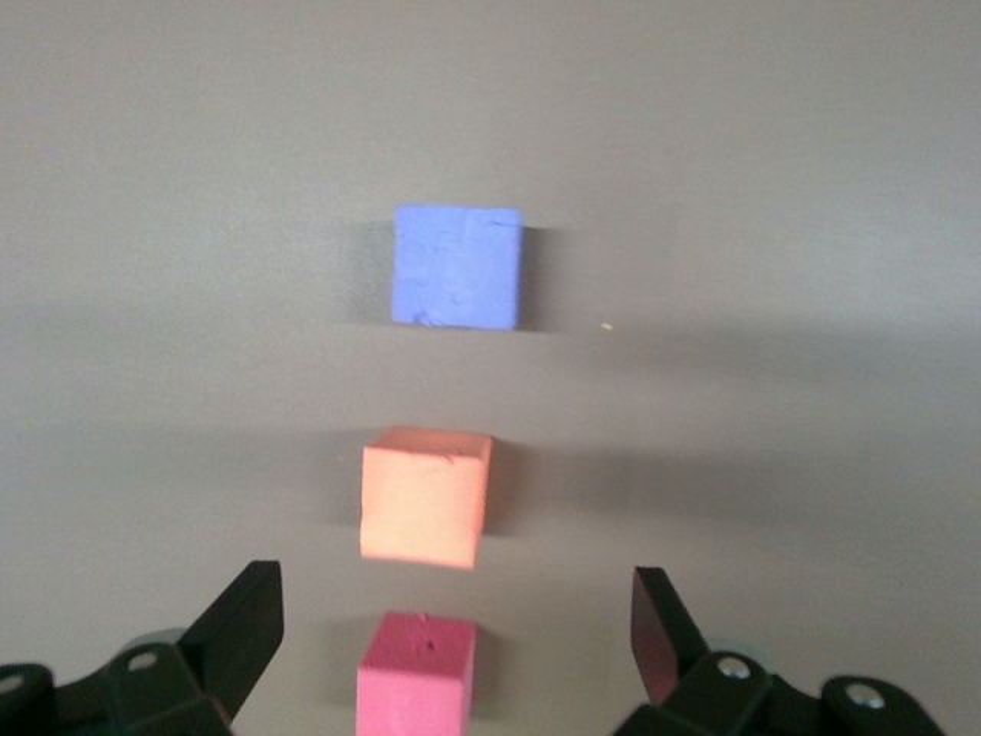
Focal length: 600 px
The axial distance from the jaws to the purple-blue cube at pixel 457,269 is fourteen centimetres.
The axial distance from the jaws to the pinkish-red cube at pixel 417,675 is fifteen centimetres.
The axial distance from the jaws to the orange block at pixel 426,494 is fifteen centimetres.
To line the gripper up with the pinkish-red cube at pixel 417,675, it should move three centimetres to the left and twelve centimetres down.
